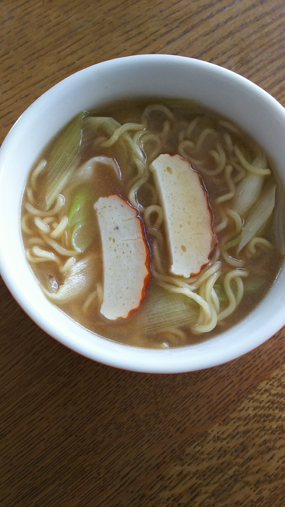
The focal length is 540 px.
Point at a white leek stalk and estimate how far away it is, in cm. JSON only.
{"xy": [257, 216], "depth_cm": 28.3}
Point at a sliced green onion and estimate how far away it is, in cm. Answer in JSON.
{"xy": [64, 159], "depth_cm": 28.2}
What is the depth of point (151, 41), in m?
0.29
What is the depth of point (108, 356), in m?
0.24
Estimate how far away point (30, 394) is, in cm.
28.4
